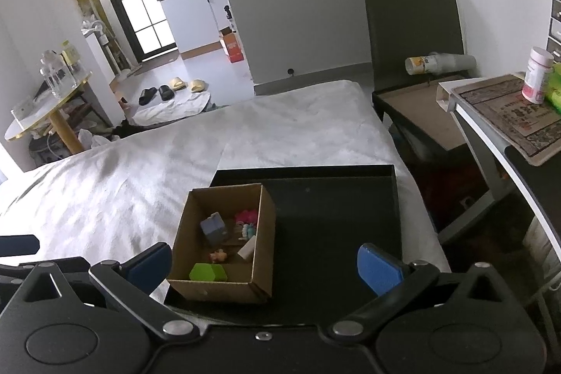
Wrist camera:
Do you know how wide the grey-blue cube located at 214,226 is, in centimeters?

4.1 centimeters

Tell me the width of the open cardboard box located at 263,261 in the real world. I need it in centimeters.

About 16.1 centimeters, judging by the image.

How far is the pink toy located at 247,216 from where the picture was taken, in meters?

Somewhere near 0.514 meters.

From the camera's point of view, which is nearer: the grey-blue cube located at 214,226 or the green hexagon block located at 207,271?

The green hexagon block is closest.

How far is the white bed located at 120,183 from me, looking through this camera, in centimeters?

Around 76.2 centimeters.

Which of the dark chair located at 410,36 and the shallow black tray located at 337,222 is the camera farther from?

The dark chair is further.

